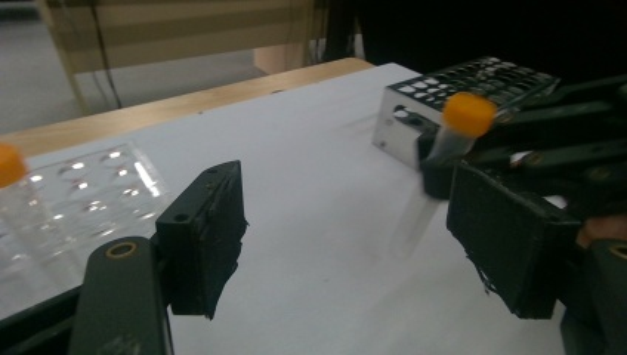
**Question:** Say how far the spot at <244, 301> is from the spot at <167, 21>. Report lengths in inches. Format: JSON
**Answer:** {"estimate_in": 58.0}

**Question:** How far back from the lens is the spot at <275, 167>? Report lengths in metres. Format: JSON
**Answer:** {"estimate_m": 0.342}

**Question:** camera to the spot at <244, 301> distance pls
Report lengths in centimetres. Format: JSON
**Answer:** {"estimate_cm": 22.3}

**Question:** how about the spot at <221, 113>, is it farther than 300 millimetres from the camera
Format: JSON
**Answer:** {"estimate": true}

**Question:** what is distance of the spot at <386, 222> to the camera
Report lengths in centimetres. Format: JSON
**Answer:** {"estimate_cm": 29.4}

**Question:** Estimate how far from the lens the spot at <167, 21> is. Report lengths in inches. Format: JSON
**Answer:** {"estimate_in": 53.4}

